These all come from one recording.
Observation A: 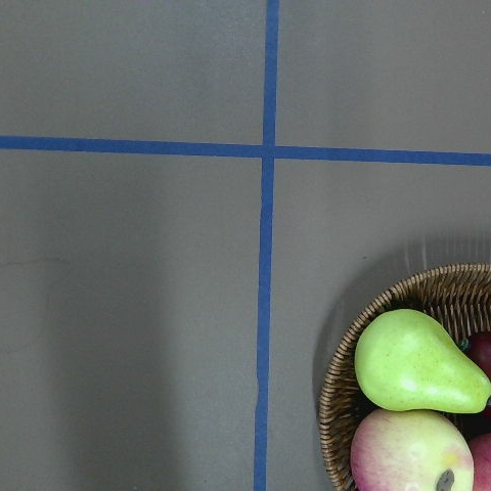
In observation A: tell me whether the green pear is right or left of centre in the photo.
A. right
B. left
A. right
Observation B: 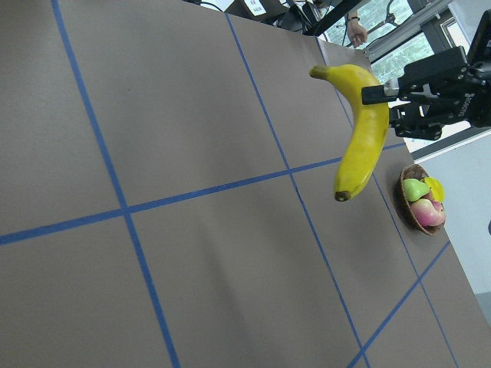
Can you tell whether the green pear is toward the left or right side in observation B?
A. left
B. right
B. right
